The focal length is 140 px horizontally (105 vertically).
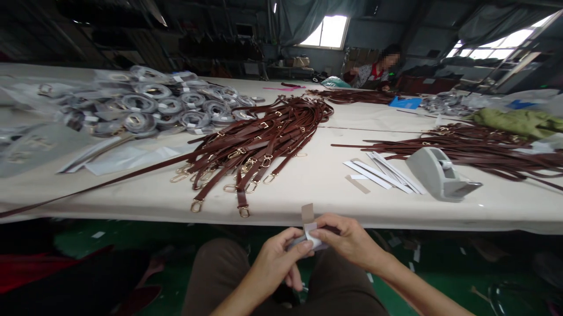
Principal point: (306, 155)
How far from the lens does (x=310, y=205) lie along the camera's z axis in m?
0.26

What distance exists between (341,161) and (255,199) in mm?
331

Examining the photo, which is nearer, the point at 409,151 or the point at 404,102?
the point at 409,151

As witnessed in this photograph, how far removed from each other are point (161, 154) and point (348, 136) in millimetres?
715

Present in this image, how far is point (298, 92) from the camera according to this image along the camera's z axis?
4.396 ft

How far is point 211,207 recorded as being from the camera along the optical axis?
368mm

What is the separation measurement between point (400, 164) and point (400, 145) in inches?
6.28

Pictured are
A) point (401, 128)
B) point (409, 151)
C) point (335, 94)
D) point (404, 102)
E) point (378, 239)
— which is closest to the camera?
point (409, 151)

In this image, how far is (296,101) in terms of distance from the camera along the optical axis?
99.1 centimetres

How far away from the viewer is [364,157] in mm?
549

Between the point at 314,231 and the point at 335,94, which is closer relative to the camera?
the point at 314,231

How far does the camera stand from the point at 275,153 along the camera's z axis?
495 millimetres

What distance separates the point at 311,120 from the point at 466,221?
70.8cm

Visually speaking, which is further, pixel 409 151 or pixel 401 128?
pixel 401 128

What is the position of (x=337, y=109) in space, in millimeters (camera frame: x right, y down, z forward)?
(223, -439, 1019)

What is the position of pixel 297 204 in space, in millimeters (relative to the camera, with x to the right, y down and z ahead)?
(-22, 172, 377)

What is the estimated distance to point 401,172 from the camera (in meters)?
0.49

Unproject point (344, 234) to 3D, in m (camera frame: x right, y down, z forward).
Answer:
(0.062, 0.170, 0.231)

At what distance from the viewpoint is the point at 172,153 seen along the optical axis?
469 millimetres

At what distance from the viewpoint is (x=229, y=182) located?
1.292 ft

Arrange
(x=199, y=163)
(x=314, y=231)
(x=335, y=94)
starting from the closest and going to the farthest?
1. (x=314, y=231)
2. (x=199, y=163)
3. (x=335, y=94)

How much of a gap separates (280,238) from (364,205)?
0.790ft

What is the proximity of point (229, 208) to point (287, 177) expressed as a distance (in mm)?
182
